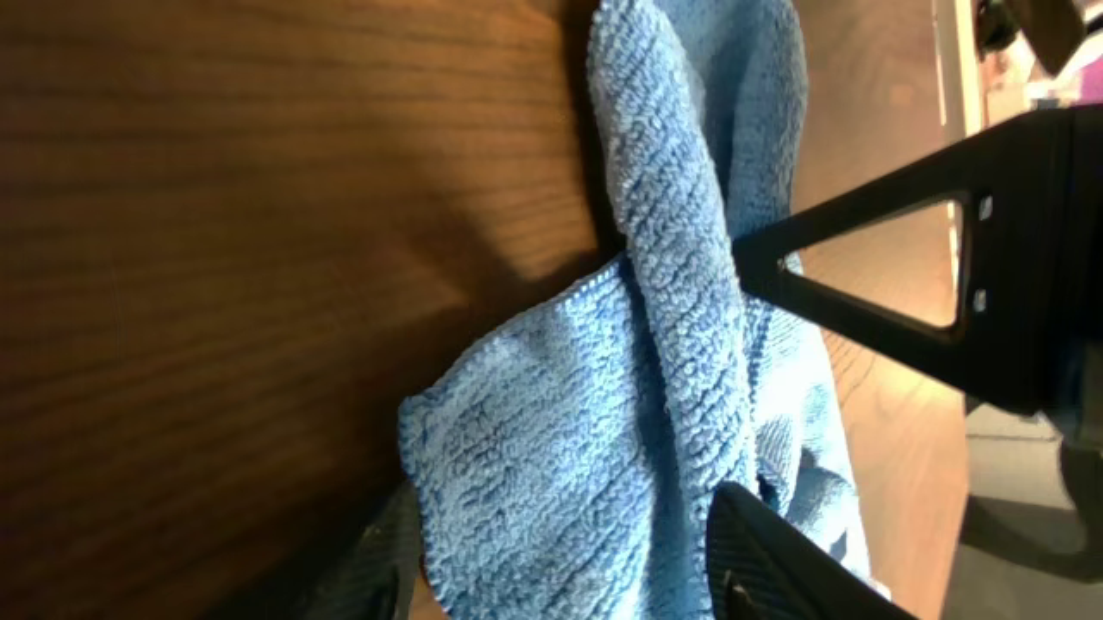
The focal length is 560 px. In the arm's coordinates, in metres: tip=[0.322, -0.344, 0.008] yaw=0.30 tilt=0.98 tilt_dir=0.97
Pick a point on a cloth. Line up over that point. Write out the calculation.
Cloth: pixel (645, 393)
Going straight down, the gripper lands at: (474, 490)
Error right in the image ≈ 0.048 m
Error up in the image ≈ 0.017 m
Image right, in the arm's axes = (cos(yaw), sin(yaw)) = (cos(0.30), sin(0.30)) = (0.955, 0.296)
Image up, in the arm's axes = (-sin(yaw), cos(yaw)) = (-0.296, 0.955)
Move = error right * image right + error up * image up = 0.048 * (0.955, 0.296) + 0.017 * (-0.296, 0.955) = (0.041, 0.030) m
Target = tip + move = (0.322, -0.344) + (0.041, 0.030) = (0.363, -0.314) m
Distance to move = sqrt(0.041^2 + 0.030^2) = 0.051 m
Lined up before moving (within 0.02 m)? 0.051 >= 0.02, so no
